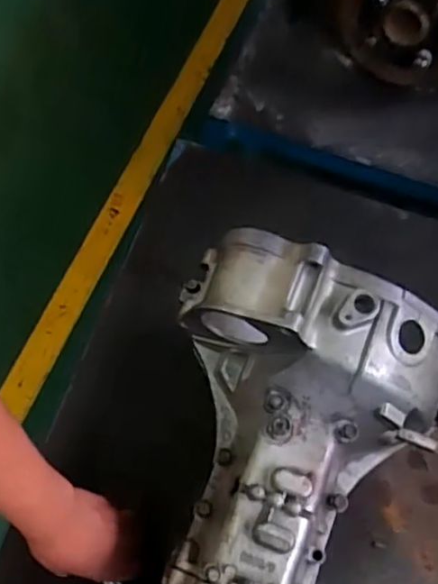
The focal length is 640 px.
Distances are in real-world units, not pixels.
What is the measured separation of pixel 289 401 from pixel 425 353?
132 mm

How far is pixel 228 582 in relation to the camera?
0.531 m

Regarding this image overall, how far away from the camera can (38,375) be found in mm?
1498

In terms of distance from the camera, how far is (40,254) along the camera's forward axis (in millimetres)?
2002

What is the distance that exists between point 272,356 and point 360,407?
0.093m

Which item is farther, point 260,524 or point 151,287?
point 151,287

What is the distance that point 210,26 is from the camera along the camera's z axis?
2107 millimetres

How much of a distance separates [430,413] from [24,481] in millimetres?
384

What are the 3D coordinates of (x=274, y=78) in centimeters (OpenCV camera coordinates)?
(9.7, -37.6, 118.4)

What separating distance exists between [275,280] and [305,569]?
0.894 ft

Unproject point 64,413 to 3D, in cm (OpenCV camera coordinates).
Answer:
(-19.0, 14.9, 77.4)

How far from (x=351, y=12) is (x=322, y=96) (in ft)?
0.470

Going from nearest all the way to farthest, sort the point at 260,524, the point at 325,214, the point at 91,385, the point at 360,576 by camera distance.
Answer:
the point at 260,524 → the point at 360,576 → the point at 91,385 → the point at 325,214

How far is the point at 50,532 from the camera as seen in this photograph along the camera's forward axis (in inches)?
21.49

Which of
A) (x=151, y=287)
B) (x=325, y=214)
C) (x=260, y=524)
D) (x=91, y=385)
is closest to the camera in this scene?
(x=260, y=524)

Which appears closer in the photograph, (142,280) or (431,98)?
(142,280)

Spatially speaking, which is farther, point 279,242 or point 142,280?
point 142,280

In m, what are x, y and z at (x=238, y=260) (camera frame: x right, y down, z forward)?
(0.017, -0.028, 0.589)

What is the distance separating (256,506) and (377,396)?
146 mm

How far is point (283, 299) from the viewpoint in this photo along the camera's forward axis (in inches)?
22.14

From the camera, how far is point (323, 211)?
3.212ft

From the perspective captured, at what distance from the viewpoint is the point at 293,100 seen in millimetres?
1182

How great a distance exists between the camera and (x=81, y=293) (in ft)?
5.241
